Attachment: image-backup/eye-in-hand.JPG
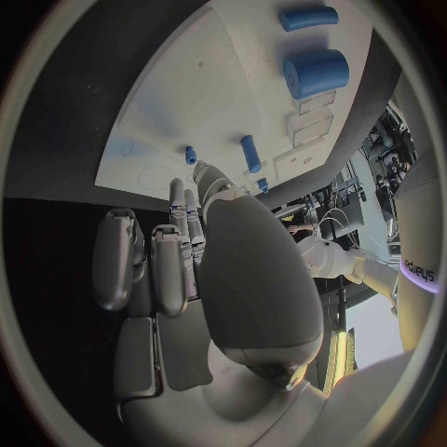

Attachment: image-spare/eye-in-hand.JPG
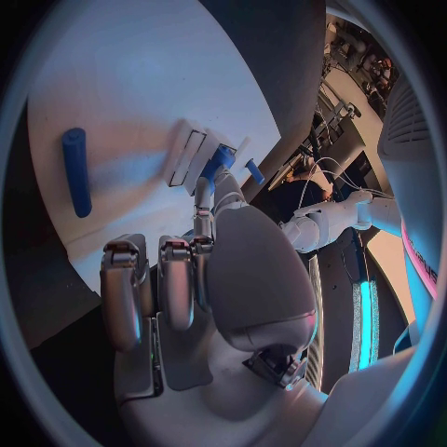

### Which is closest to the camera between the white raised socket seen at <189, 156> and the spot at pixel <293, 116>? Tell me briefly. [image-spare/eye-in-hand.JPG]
Closer: the white raised socket seen at <189, 156>

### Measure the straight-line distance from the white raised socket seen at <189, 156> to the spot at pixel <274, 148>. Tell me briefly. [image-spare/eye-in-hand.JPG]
Best guess: 0.290 metres.

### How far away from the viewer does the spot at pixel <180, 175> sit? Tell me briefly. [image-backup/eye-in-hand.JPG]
Somewhere near 0.200 metres.

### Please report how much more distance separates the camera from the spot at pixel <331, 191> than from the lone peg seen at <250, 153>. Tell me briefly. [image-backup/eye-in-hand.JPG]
Just about 0.481 metres.

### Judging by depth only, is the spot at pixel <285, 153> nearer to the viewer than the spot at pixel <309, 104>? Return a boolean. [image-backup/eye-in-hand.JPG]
False

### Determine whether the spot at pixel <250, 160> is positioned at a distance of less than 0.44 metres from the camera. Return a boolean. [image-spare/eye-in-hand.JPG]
True

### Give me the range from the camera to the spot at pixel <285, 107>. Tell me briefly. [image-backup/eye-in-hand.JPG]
I'd estimate 0.116 metres.

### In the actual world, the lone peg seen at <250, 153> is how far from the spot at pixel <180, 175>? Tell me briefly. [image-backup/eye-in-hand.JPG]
It's about 0.121 metres.

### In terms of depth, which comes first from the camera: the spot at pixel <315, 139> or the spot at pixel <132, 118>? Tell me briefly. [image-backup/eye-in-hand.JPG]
The spot at pixel <132, 118>, by the look of it.

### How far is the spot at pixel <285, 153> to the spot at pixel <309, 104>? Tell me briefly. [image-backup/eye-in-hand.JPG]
0.112 metres

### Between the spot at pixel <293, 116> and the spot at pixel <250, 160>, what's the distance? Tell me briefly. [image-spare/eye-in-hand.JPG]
Straight line: 0.158 metres.

